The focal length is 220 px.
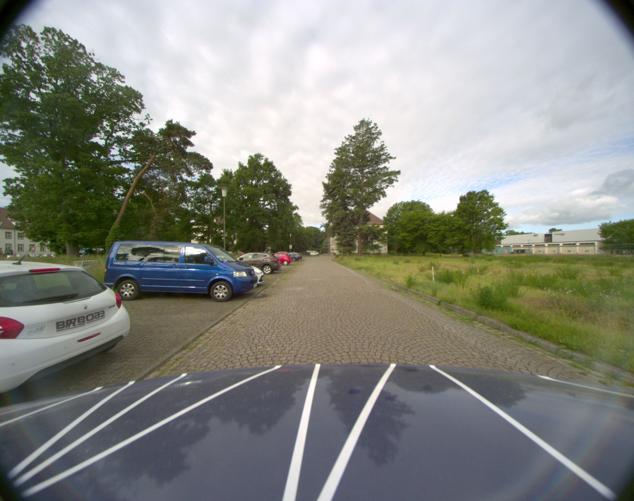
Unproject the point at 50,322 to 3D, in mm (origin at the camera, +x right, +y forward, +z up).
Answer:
(-3034, 2521, -783)

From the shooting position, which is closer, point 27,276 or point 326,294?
point 27,276

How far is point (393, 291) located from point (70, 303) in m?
9.50

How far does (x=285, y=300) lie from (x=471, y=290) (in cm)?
664

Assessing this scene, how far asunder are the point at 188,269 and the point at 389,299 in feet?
22.4

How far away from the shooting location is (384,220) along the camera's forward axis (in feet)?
238

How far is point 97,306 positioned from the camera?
312 cm

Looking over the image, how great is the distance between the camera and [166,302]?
771 centimetres

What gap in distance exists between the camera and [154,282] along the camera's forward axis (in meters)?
7.08

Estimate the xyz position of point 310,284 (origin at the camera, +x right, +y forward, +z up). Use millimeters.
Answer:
(-416, 11377, -1613)

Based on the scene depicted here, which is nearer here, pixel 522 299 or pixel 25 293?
pixel 25 293

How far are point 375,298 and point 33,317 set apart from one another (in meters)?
7.71

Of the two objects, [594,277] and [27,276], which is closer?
[27,276]

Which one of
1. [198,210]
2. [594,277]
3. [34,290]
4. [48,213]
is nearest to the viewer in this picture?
[34,290]

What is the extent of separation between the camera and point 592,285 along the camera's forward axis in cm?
868

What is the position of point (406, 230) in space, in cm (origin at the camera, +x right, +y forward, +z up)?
(2152, 5448, 551)

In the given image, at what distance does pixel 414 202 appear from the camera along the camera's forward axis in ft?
228

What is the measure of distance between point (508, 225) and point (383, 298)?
1579 inches

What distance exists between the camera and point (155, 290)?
23.2ft

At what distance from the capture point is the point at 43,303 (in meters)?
2.68

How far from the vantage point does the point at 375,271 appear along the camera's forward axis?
16.3m

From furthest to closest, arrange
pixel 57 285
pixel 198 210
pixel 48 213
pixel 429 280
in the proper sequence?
pixel 198 210 > pixel 48 213 > pixel 429 280 > pixel 57 285

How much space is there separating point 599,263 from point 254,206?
53.9 m
